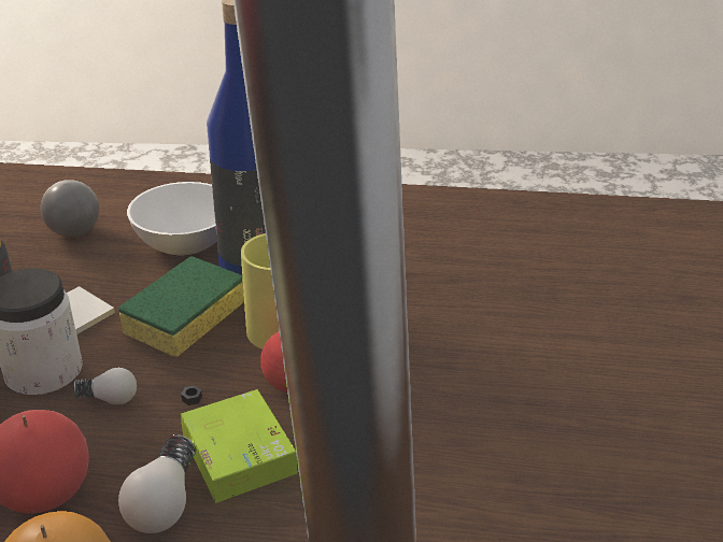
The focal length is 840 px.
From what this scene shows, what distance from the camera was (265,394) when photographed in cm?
75.7

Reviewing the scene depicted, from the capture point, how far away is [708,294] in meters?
0.91

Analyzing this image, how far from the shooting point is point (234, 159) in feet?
2.59

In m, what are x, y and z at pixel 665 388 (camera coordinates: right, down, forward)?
(0.276, 0.107, 0.778)

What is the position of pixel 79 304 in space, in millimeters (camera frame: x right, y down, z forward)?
(-293, 35, 852)

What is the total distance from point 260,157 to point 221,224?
601 mm

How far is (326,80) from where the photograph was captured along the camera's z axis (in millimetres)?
230

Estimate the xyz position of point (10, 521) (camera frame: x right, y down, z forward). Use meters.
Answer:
(-0.271, 0.193, 0.631)

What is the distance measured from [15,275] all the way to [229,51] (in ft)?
0.92

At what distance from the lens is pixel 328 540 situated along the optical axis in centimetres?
33.2

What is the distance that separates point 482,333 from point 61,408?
40.6cm

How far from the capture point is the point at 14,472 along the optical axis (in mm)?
595

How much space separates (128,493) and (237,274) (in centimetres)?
30.3

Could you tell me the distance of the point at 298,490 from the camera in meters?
0.67

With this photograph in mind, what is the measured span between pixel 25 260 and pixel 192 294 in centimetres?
23.9

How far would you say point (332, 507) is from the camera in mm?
320

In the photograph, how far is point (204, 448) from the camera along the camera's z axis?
663mm
